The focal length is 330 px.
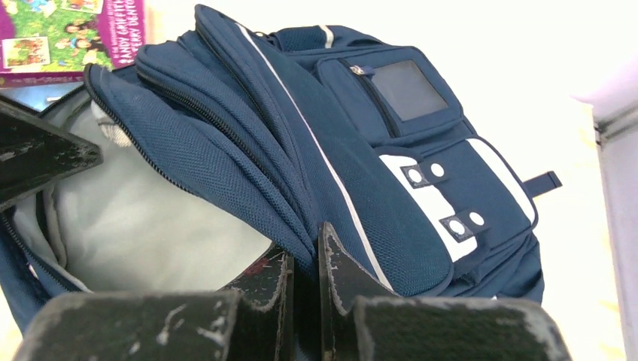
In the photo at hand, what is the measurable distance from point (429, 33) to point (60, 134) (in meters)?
0.506

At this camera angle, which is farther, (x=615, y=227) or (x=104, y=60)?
(x=615, y=227)

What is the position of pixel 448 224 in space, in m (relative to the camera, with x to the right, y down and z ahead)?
(0.112, 0.036, 0.282)

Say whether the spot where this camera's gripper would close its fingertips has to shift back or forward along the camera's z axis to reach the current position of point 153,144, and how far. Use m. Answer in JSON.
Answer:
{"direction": "back", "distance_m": 0.025}

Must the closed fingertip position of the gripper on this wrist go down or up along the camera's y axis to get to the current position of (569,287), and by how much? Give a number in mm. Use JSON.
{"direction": "down", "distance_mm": 106}

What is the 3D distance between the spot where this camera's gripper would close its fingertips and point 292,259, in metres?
0.050

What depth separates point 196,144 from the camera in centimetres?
12.5

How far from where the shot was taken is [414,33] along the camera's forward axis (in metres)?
0.516

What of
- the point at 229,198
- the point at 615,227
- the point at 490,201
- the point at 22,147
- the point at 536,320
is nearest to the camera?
the point at 536,320

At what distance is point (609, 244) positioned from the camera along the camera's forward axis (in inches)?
16.81

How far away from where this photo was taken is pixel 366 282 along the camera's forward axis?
8.1 cm

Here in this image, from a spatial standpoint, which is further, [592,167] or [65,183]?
[592,167]

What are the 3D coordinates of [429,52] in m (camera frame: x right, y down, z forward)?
(0.173, -0.204, 0.506)

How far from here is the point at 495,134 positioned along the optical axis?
463mm

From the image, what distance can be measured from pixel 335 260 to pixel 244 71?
109mm

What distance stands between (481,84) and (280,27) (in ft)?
1.038

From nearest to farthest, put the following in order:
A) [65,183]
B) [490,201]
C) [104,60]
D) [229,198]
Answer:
[229,198], [65,183], [490,201], [104,60]

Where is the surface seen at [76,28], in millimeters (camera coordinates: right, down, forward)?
(-274, -175, 363)

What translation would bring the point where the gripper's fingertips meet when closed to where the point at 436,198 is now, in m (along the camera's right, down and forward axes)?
(0.111, -0.006, 0.148)

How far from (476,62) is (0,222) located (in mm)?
591

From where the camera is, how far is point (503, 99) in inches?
19.58

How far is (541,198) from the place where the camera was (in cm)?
43.5

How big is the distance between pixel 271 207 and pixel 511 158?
441mm

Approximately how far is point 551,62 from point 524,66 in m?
0.036

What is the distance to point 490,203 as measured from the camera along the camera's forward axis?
12.41 inches

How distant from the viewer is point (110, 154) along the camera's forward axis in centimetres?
22.0

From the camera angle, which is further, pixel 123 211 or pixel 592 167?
pixel 592 167
